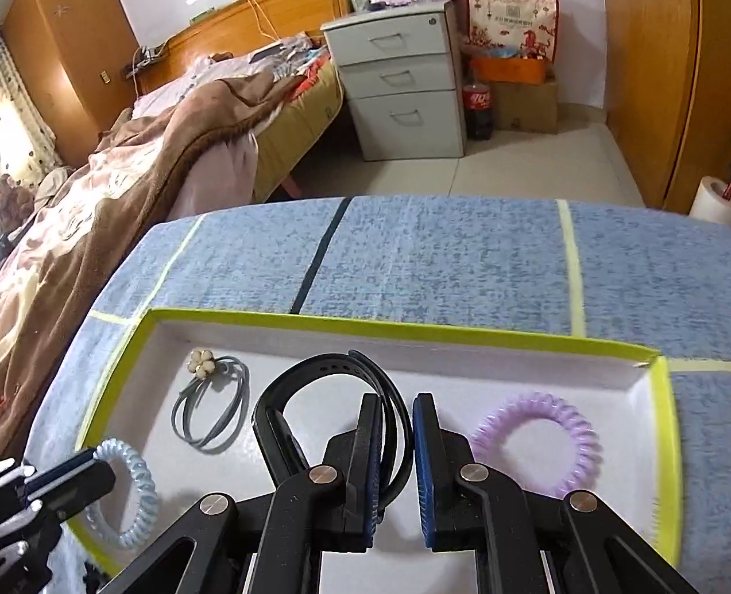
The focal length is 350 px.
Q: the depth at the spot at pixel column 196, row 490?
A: About 147 mm.
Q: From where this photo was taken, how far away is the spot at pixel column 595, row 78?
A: About 1062 mm.
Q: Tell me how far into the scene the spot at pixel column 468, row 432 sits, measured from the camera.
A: About 135 mm.
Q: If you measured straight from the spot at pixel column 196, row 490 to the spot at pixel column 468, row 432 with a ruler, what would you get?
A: About 138 mm.
